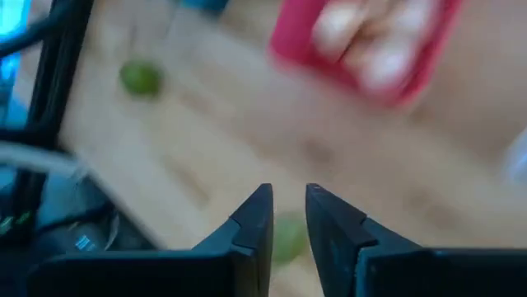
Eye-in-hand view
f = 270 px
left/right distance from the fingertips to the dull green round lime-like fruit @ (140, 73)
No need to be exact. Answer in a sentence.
To line the gripper up with the dull green round lime-like fruit @ (140, 73), it needs to move 18 centimeters to the left.
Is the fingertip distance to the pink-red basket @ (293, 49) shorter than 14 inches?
yes
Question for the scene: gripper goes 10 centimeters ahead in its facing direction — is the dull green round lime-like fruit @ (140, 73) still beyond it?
yes
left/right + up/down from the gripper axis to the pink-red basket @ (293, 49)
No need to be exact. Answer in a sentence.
To line the gripper up with the pink-red basket @ (293, 49) in its own frame, it should move 1 centimeter to the right and 5 centimeters up.
